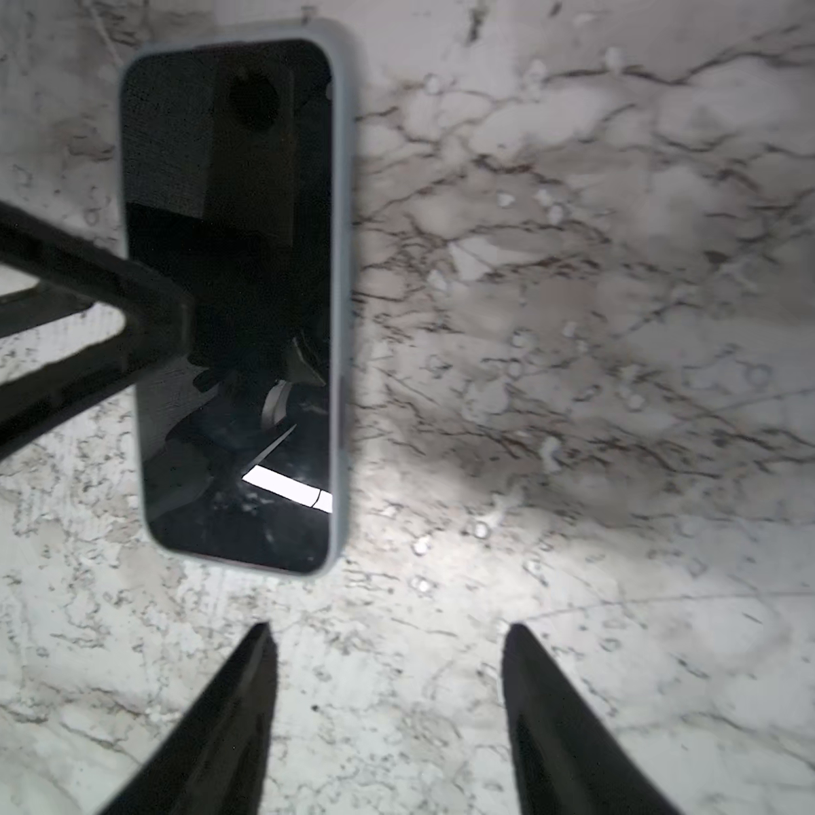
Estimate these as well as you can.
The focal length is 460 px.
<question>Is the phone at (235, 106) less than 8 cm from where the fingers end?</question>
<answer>nope</answer>
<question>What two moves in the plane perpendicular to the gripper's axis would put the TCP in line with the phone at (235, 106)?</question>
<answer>left 4.3 cm, then up 9.7 cm</answer>
